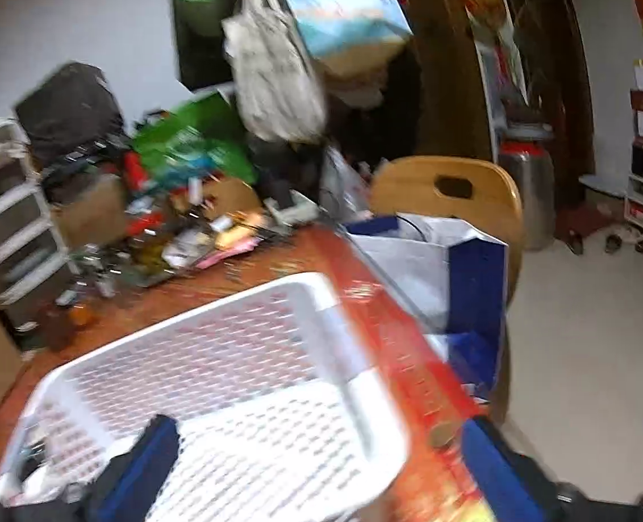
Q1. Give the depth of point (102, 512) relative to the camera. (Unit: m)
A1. 0.051 metres

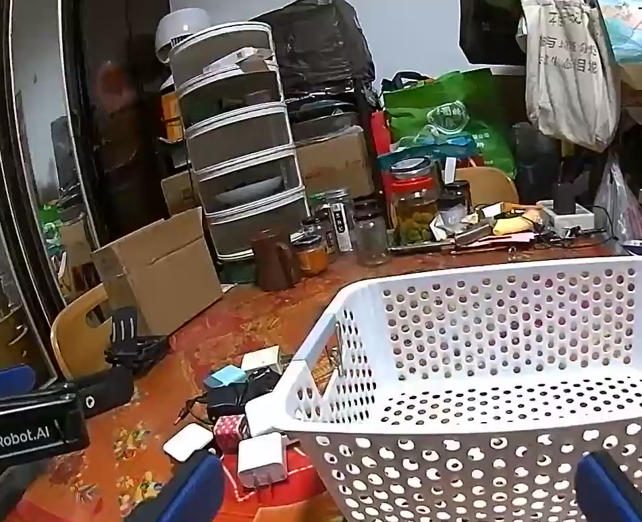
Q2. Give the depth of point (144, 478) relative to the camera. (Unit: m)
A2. 0.388 metres

